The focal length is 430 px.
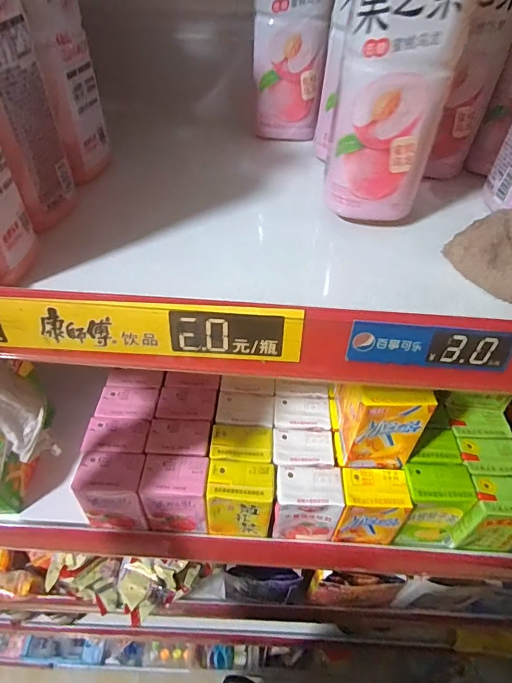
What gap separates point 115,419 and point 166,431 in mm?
58

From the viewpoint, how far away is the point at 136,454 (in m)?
0.435

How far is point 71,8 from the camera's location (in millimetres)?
263

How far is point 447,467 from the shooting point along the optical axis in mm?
437

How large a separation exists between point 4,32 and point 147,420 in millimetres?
347

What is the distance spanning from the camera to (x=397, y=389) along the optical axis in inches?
14.55

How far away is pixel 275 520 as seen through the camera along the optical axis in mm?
441

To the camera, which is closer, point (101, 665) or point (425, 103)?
point (425, 103)

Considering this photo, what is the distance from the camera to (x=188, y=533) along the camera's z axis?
0.469 meters

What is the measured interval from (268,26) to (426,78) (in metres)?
0.168

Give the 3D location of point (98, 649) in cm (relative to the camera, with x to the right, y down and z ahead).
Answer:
(-40.0, 78.3, 108.7)

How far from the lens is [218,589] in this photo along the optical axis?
69.9cm

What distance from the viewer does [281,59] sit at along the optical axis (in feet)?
1.100

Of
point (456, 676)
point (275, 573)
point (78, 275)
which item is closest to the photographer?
point (78, 275)

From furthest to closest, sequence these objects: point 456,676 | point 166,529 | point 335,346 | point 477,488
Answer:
point 456,676
point 166,529
point 477,488
point 335,346

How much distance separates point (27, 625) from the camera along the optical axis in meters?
0.893

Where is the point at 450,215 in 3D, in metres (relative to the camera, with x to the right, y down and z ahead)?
(0.138, -0.089, 0.303)

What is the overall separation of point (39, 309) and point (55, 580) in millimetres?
625

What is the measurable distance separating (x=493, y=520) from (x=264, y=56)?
47.4cm

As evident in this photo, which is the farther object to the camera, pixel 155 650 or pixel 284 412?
pixel 155 650

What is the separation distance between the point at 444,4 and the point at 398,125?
5.4 centimetres

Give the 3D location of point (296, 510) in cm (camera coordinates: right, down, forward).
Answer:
(4.0, 16.7, 42.3)

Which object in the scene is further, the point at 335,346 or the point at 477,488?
the point at 477,488
